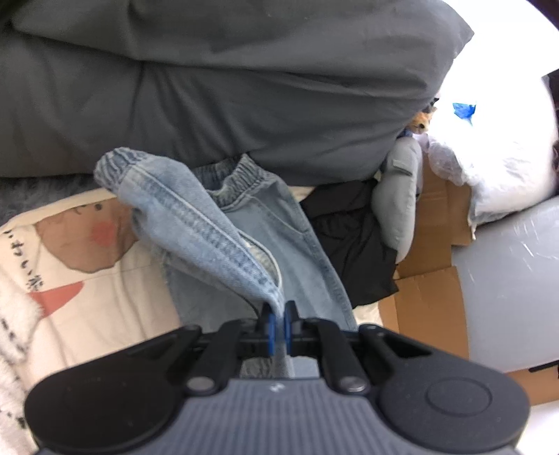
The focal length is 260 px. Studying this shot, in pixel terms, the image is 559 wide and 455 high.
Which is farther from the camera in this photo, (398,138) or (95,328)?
(398,138)

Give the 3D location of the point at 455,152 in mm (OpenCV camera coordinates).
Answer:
(392, -198, 456)

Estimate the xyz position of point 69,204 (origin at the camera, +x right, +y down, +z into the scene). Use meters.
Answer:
(-0.253, -0.042, 0.225)

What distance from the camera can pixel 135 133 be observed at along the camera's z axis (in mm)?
252

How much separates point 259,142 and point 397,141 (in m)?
0.292

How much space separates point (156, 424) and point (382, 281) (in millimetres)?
495

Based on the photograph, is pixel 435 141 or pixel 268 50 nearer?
pixel 268 50

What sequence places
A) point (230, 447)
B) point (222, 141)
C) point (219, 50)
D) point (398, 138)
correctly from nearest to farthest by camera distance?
point (230, 447) → point (219, 50) → point (222, 141) → point (398, 138)

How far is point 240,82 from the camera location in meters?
0.246

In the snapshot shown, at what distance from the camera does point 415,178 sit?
43.2cm

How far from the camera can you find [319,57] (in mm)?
231

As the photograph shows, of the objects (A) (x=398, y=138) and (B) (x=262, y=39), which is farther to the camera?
(A) (x=398, y=138)

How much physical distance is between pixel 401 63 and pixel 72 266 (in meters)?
0.493

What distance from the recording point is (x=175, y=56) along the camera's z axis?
18.9 cm

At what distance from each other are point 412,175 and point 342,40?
28.8cm

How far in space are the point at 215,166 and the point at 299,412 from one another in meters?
0.355

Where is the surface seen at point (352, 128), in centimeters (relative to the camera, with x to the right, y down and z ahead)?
(10.8, -17.1, 35.5)

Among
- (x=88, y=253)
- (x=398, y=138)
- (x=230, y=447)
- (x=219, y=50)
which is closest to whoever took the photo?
(x=230, y=447)

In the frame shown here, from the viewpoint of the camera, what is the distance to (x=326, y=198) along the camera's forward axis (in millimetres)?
454

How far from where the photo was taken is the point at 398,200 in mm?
439

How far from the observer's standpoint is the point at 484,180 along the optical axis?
446 millimetres

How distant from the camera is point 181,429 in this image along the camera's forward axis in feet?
0.132

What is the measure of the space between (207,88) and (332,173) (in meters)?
0.251
